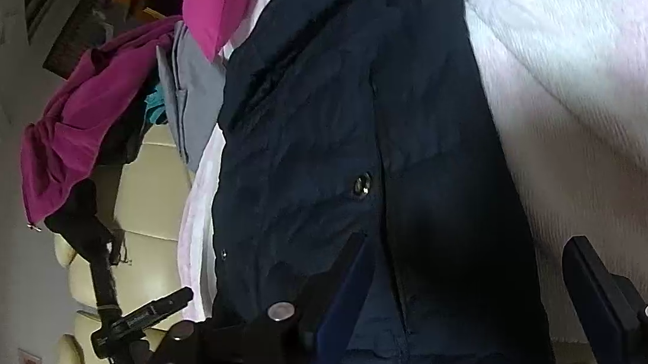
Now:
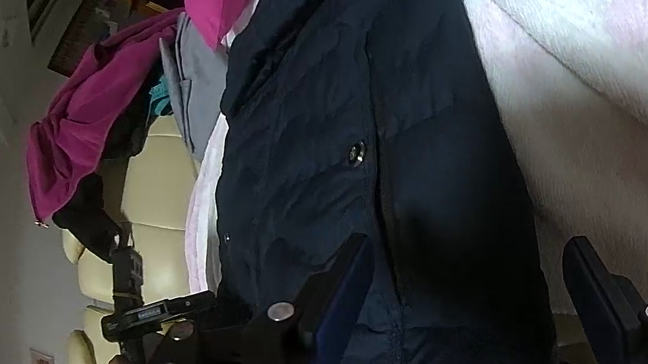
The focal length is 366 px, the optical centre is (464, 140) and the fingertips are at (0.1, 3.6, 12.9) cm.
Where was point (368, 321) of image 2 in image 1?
[374, 347]
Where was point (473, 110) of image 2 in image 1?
[479, 150]
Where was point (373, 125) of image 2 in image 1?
[378, 157]
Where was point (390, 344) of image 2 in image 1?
out of view
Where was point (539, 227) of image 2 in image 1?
[539, 261]
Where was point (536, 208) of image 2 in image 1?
[537, 243]
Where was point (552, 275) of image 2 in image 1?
[551, 306]
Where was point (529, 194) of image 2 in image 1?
[530, 230]
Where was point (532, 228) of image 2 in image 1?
[533, 262]
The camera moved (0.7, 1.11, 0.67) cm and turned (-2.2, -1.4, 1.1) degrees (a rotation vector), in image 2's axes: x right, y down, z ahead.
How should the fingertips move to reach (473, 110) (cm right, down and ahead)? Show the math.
Same point in image 1: (479, 150)
Lens distortion: small
Corrected for the turn = (479, 150) rotated by (2.2, 1.4, -1.1) degrees = (488, 136)
Shift in y = 136 - 110 = 26 px
Pixels from centre = 136 - 140 = -4 px
Depth = (focal length × move down - pixels from centre × move ahead) / shift = (366 × 1.11 - (-4) × 0.67) / 26 = (406.26 - (-2.68)) / 26 = 408.94 / 26 = 15.7 cm
Right of the camera = (x - centre x) × depth / focal length = (473 - 464) × 15.7 / 366 = 0.4 cm
Down from the camera = (y - centre y) × depth / focal length = (110 - 140) × 15.7 / 366 = -1.3 cm
From the fingertips = (right, down, depth) - fingertips = (0.4, -1.3, 15.7) - (0.1, 3.6, 12.9) = (0.3, -4.9, 2.8) cm
Between the fingers? no
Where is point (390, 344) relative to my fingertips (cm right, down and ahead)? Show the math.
Same point in image 1: out of view, so can't triangulate
Estimated depth ≈ 14.7 cm
Right of the camera ≈ -3.4 cm
Down from the camera ≈ 9.3 cm
From the fingertips = (right, down, depth) - fingertips = (-3.4, 9.3, 14.7) - (0.1, 3.6, 12.9) = (-3.5, 5.7, 1.8) cm
Between the fingers? no
